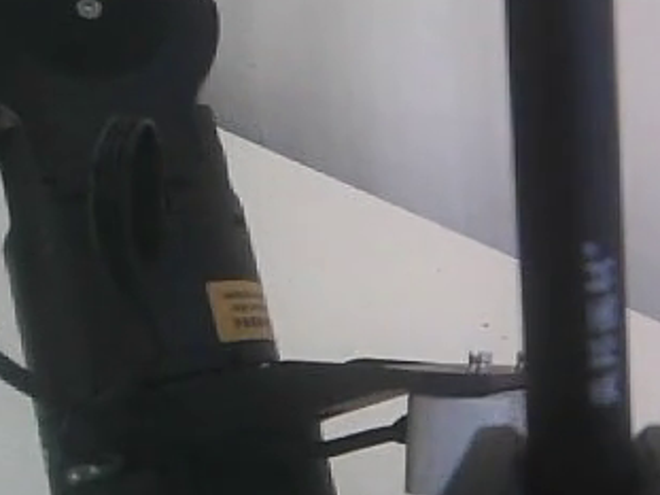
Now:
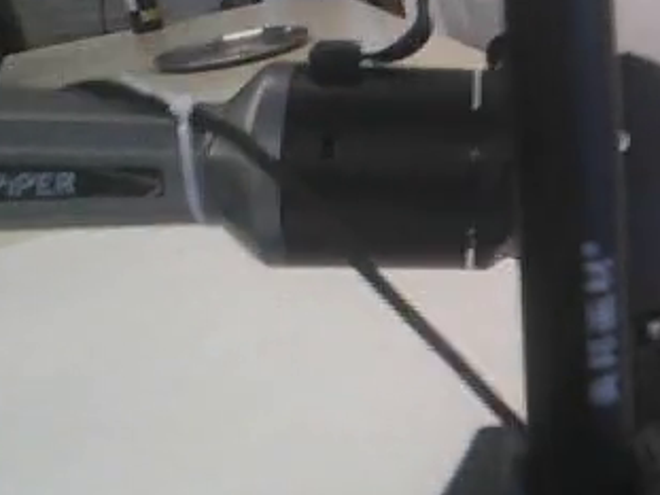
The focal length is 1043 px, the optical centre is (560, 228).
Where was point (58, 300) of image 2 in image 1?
out of view
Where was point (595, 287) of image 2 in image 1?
moved
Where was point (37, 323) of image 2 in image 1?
out of view
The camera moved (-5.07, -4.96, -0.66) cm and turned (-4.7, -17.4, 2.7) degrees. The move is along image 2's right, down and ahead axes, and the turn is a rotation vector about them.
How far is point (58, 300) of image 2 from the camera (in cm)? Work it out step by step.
Match in image 1: out of view, so can't triangulate
Depth by eye ≈ 87.0 cm
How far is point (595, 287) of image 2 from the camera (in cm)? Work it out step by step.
Match in image 1: it moved, so can't triangulate
Depth by eye ≈ 9.7 cm
